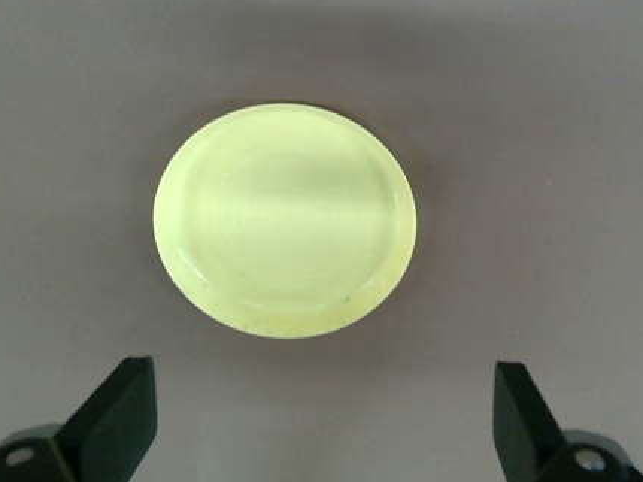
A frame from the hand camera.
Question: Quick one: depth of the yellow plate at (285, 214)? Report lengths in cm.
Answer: 42.5 cm

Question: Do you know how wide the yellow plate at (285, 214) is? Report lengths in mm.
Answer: 187 mm

